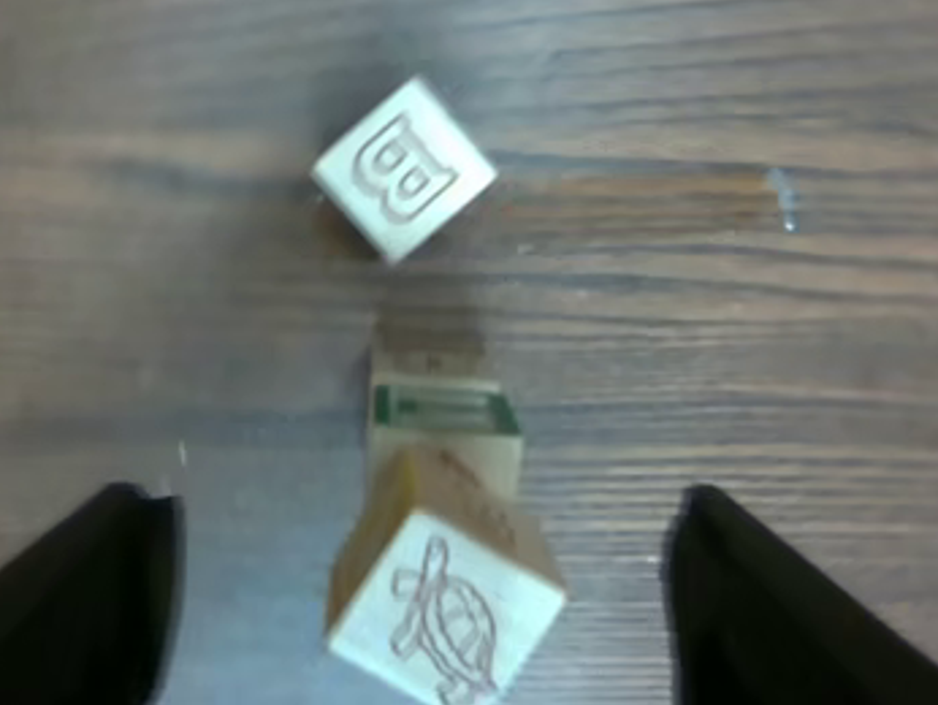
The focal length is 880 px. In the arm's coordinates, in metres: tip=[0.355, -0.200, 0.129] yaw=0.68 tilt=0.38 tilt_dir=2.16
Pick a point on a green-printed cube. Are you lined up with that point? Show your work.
Green-printed cube: at (443, 408)
Going straight down, the gripper lands at: (369, 312)
Gap right in the image: about 0.015 m
Gap up in the image: about -0.011 m
Image right, in the arm's axes = (cos(yaw), sin(yaw)) = (cos(0.68), sin(0.68)) = (0.778, 0.629)
Image up, in the arm's axes = (-sin(yaw), cos(yaw)) = (-0.629, 0.778)
Move = gap right * image right + gap up * image up = 0.015 * (0.778, 0.629) + (-0.011) * (-0.629, 0.778) = (0.019, 0.001) m
Target = tip + move = (0.355, -0.200) + (0.019, 0.001) = (0.374, -0.199) m
Length of the move = sqrt(0.019^2 + 0.001^2) = 0.019 m
Lined up (within 0.02 m)? 0.019 < 0.02, so yes
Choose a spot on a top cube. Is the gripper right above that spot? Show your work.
Top cube: at (448, 608)
Going straight down, the gripper lands at: (369, 312)
Gap right in the image: about 0.012 m
Gap up in the image: about -0.033 m
Image right, in the arm's axes = (cos(yaw), sin(yaw)) = (cos(0.68), sin(0.68)) = (0.778, 0.629)
Image up, in the arm's axes = (-sin(yaw), cos(yaw)) = (-0.629, 0.778)
Move = gap right * image right + gap up * image up = 0.012 * (0.778, 0.629) + (-0.033) * (-0.629, 0.778) = (0.030, -0.018) m
Target = tip + move = (0.355, -0.200) + (0.030, -0.018) = (0.385, -0.218) m
Length of the move = sqrt(0.030^2 + (-0.018)^2) = 0.035 m
Lined up (within 0.02 m)? 0.035 >= 0.02, so no
